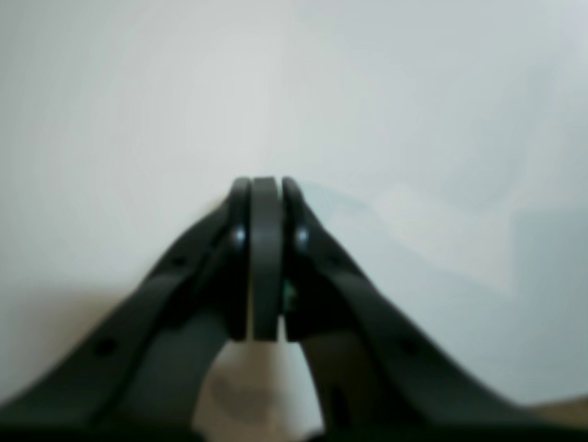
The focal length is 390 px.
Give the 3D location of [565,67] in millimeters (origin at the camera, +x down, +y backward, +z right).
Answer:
(-44, -116, 77)

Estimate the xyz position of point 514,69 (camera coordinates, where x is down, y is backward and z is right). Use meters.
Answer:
(-0.045, -0.120, 0.065)

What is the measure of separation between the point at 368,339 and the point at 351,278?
0.018m

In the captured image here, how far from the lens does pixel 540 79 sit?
0.388ft

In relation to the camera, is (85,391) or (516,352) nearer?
(85,391)

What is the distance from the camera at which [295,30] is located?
13.7 centimetres

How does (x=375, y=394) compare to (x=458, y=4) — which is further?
(x=458, y=4)

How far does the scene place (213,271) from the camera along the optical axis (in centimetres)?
8.6

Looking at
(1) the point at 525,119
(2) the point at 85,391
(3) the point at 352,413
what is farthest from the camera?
(1) the point at 525,119

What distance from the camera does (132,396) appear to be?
0.056 metres

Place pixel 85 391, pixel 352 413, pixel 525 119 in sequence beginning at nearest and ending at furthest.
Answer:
pixel 85 391 → pixel 352 413 → pixel 525 119

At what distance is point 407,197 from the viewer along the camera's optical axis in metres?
0.134

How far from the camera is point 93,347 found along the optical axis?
0.061 meters

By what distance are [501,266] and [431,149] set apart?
0.144ft

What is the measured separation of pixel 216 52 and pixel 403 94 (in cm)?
7.2

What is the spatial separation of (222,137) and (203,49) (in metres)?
0.035

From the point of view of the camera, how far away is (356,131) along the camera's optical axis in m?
0.135

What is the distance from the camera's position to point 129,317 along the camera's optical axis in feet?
0.221

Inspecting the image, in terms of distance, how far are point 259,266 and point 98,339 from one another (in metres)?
0.041

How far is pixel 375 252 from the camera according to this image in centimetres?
14.0

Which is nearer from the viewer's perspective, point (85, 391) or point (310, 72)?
point (85, 391)

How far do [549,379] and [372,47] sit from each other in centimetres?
12.3

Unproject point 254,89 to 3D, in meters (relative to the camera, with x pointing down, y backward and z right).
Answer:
(-0.049, -0.144, -0.015)
